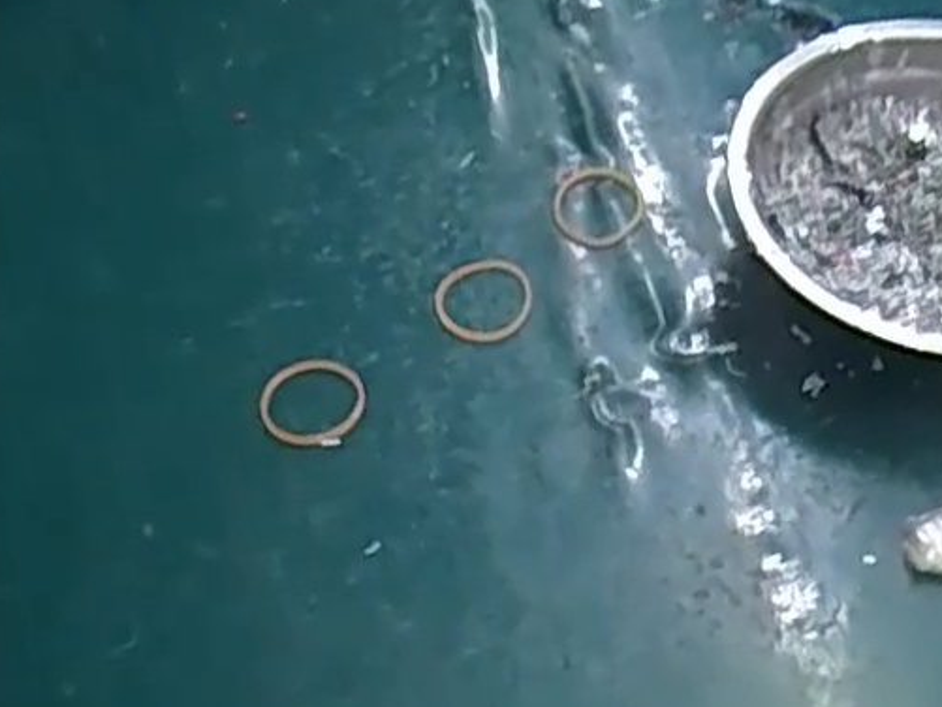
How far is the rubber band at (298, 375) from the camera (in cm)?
36.0
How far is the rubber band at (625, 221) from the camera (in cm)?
39.6
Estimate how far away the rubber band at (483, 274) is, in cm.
37.9
